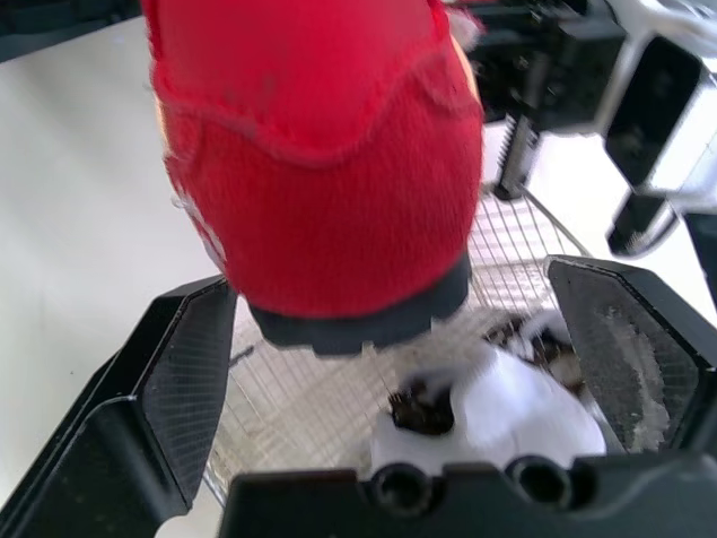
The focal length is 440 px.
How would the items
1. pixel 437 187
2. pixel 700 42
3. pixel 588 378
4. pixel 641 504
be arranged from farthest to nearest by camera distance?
pixel 700 42
pixel 588 378
pixel 437 187
pixel 641 504

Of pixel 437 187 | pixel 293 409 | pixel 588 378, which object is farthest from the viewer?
pixel 293 409

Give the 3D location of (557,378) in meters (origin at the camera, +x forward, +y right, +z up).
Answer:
(0.198, 0.090, -0.049)

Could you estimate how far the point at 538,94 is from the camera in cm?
15.2

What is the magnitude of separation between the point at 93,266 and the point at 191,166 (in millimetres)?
248

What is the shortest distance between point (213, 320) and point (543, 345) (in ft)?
0.559

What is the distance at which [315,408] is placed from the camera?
342 mm

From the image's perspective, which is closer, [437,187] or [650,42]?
[437,187]

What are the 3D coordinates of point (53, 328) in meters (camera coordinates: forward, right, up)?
(0.258, -0.181, -0.035)

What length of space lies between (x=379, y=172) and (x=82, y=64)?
0.288 metres

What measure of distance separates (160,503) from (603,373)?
3.16 inches

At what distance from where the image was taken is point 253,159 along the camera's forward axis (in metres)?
0.061

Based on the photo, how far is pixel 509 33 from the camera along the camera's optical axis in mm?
145

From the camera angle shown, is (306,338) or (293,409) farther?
(293,409)

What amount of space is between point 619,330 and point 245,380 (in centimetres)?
27.8

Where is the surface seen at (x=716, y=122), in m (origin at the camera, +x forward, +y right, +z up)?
(0.130, 0.108, 0.044)

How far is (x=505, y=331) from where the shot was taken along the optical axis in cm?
22.0

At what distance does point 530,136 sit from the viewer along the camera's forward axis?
0.182 m

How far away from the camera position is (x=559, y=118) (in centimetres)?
15.6

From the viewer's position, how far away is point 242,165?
6.1cm

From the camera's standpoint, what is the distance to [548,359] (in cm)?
20.4

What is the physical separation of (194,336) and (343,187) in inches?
1.54

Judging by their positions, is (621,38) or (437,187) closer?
(437,187)
